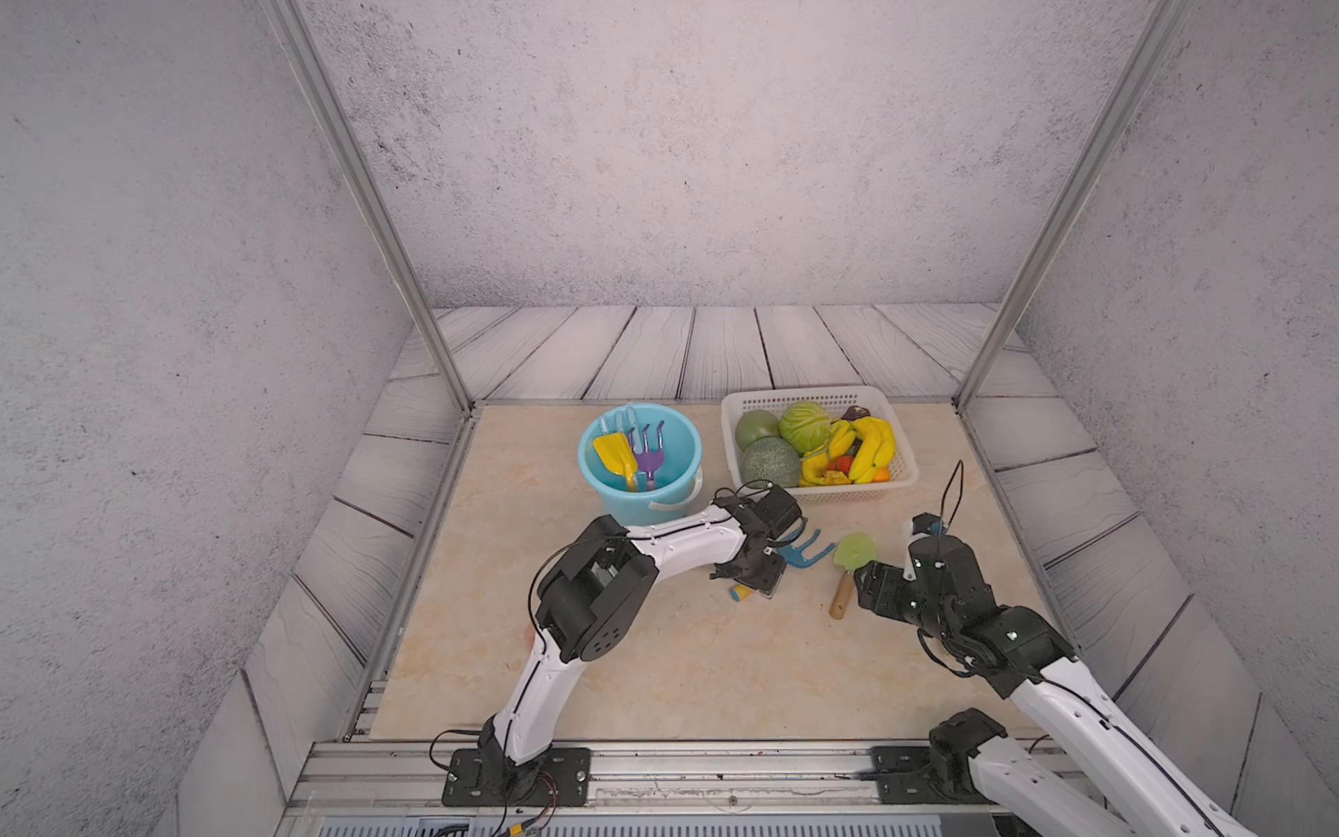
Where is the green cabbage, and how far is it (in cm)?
(806, 425), 100.7 cm
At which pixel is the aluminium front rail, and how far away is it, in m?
(323, 775), 0.769 m
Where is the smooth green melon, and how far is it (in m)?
(756, 423), 1.092 m
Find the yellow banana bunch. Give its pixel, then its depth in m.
(876, 449), 0.988 m
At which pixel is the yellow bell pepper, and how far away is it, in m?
(814, 465), 1.047 m
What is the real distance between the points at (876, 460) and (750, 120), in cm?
61.3
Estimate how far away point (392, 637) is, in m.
0.906
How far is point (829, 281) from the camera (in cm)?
103.3
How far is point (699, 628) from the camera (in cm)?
89.4
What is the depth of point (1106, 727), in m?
0.464
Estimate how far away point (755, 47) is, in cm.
75.8
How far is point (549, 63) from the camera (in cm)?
77.0
